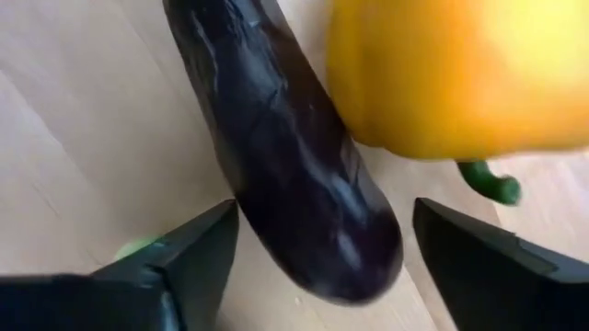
> After a top-bottom mirror of this image, would the yellow pepper at (451, 74) sit in the right or left half? Format: JSON
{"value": "right"}
> What sign is the yellow pepper at (451, 74)'s horizontal offset from centre if leftward counts as positive, negative or positive? Format: JSON
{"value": "negative"}
